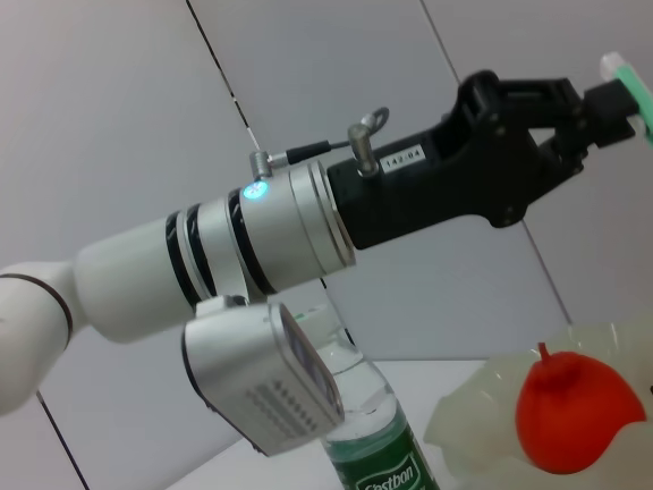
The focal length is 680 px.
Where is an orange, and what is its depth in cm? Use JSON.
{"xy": [565, 414], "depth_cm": 46.7}
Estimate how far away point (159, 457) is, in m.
0.878
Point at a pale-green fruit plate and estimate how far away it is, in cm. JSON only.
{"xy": [472, 423], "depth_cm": 53.1}
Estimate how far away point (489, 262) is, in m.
0.712
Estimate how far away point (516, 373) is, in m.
0.568
